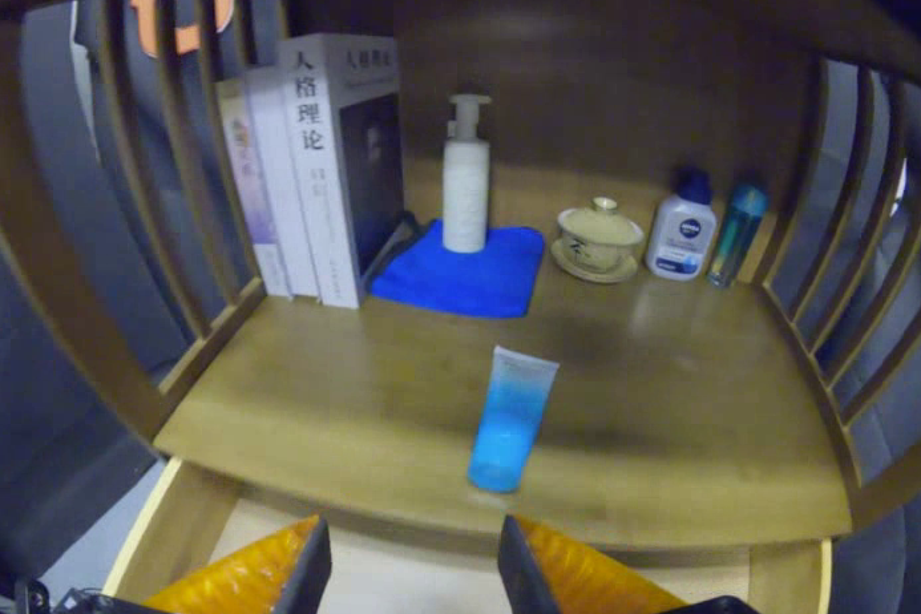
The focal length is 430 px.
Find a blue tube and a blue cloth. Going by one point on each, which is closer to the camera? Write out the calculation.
Blue tube: pixel (495, 473), depth ≈ 22.2 cm
Blue cloth: pixel (471, 285), depth ≈ 35.9 cm
Compare the depths: 22.2 < 35.9
Closer to the camera: blue tube
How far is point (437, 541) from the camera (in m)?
0.319
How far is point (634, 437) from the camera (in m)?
0.251
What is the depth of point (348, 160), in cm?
28.2
